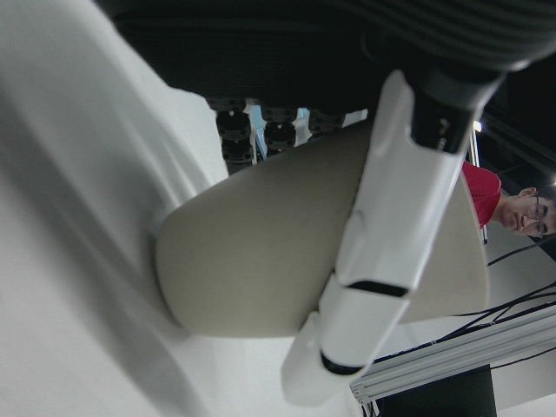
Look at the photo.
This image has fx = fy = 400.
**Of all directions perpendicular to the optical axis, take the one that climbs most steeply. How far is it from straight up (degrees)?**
6

